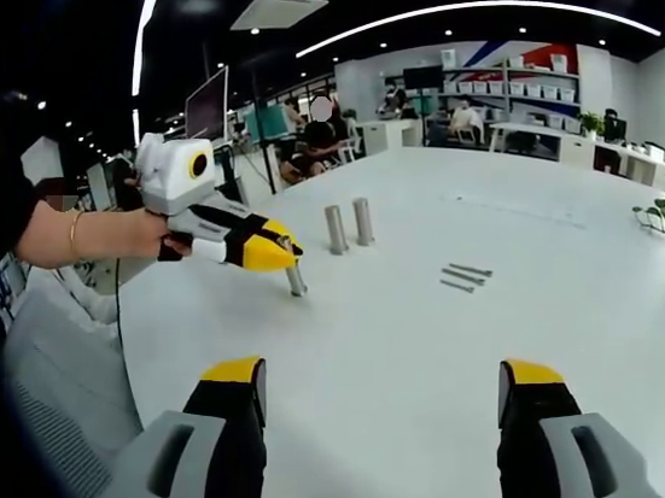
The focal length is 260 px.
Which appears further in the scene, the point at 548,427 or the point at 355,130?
the point at 355,130

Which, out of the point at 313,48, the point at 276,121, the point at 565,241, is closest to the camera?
the point at 565,241

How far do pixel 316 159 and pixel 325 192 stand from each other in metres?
1.855

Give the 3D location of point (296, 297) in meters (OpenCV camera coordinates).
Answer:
(-0.042, 0.055, 0.289)

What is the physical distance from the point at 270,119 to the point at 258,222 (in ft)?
5.870

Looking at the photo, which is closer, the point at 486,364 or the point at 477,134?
the point at 486,364

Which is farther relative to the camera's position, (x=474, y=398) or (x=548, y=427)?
(x=474, y=398)

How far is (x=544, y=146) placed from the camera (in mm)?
2622

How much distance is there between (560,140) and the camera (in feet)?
5.434

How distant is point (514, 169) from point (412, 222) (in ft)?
1.580

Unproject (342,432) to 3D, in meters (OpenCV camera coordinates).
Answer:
(0.002, 0.126, 0.144)

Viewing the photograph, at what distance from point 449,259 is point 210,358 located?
293mm

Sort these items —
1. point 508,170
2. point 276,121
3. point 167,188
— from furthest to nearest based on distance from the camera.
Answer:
point 276,121, point 508,170, point 167,188

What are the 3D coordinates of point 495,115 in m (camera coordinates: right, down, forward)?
(3.075, -2.675, 3.761)

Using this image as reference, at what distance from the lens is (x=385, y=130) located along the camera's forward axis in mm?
3174

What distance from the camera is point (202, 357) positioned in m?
0.227

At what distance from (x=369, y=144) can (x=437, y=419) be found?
12.141ft

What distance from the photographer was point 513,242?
0.940 ft

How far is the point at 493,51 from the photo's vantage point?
3.290 meters

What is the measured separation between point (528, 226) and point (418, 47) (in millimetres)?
6120

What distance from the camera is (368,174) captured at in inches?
28.06

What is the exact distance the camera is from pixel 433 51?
158.58 inches

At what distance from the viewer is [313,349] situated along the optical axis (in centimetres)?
21.8
